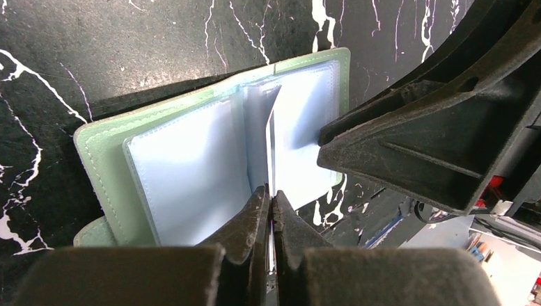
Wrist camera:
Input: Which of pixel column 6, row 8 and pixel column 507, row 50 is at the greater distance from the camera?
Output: pixel column 507, row 50
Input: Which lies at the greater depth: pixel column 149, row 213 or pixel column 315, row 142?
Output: pixel column 315, row 142
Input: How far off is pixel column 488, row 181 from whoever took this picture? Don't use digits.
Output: fourteen centimetres
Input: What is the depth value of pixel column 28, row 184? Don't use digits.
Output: eleven centimetres
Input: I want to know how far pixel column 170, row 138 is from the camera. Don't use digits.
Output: thirteen centimetres
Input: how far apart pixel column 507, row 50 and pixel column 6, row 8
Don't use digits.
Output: eighteen centimetres
